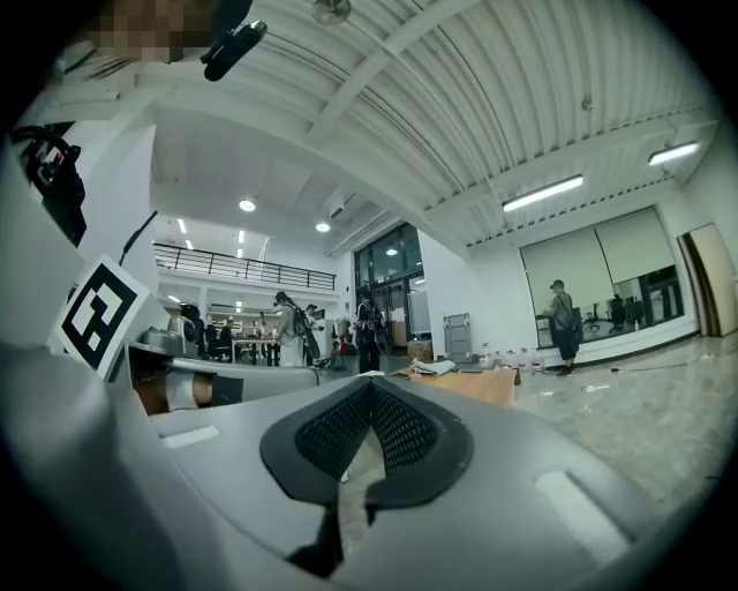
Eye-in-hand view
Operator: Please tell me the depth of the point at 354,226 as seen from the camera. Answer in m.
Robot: 6.20 metres
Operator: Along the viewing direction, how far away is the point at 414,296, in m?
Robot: 4.93 metres
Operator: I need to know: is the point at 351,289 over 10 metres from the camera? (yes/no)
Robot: no
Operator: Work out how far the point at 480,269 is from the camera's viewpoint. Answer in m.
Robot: 3.39 metres
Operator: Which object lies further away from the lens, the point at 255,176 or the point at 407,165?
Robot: the point at 255,176
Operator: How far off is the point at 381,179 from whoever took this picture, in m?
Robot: 1.74 metres
